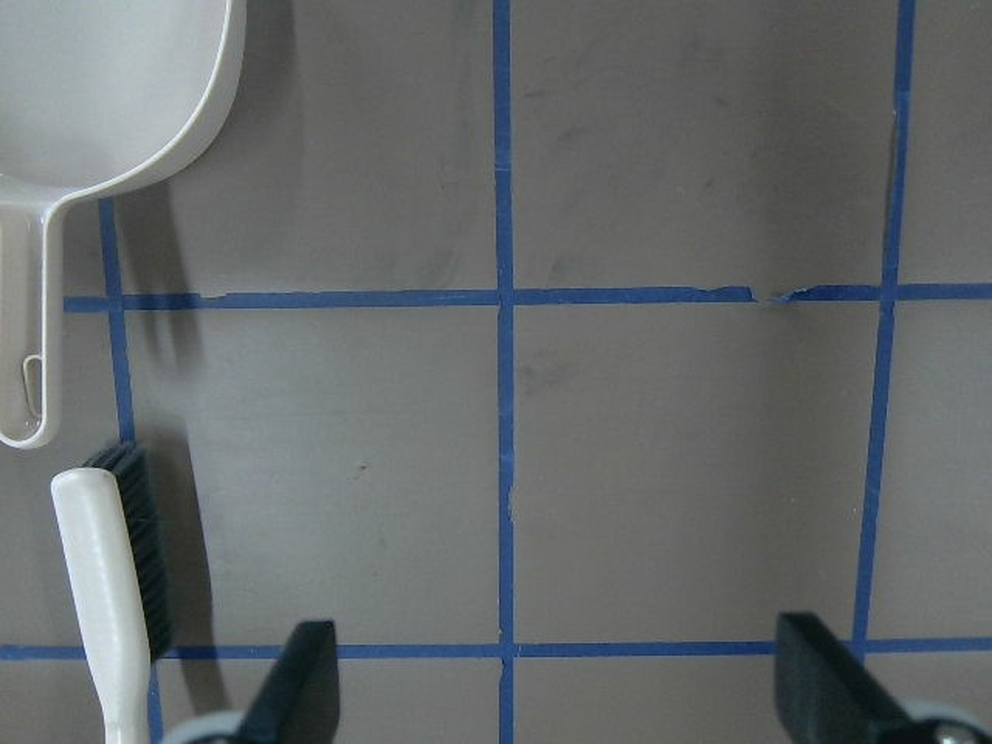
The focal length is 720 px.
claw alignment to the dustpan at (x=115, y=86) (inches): 10 left, 8 up
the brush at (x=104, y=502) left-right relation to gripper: left
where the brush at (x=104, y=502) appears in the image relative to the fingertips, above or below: above
